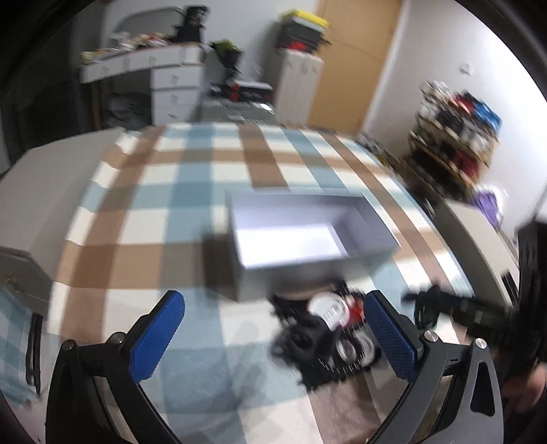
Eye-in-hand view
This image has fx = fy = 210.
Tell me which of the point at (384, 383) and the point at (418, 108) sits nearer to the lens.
The point at (384, 383).
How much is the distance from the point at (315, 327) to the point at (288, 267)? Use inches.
2.3 inches.
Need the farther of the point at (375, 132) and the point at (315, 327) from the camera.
The point at (375, 132).
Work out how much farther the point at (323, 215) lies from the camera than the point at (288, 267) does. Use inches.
4.4 inches.
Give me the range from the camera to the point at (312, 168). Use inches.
16.6 inches.
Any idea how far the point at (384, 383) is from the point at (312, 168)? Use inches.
15.7 inches.
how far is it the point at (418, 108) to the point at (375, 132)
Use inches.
25.7 inches.
